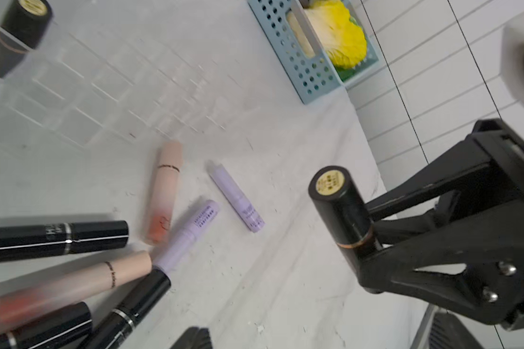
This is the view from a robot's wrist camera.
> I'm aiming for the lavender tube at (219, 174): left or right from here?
Left.
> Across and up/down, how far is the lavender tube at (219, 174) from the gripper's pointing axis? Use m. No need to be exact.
Left: 0.09 m, then down: 0.08 m.
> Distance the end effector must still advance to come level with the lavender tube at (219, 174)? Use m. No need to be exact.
0.23 m.
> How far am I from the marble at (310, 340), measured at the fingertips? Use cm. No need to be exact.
32 cm.
